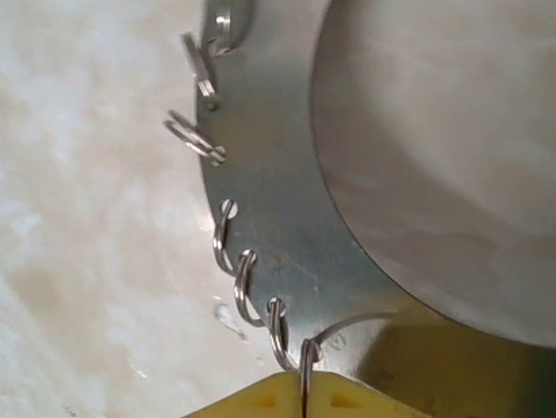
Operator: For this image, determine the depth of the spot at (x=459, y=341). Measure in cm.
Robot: 11.0 centimeters
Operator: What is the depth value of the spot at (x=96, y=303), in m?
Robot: 0.171 meters
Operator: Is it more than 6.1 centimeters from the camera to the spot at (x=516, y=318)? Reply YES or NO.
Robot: YES
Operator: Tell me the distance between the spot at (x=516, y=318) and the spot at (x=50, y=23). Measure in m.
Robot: 0.145 meters
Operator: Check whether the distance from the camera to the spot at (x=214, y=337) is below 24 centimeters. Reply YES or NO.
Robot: YES
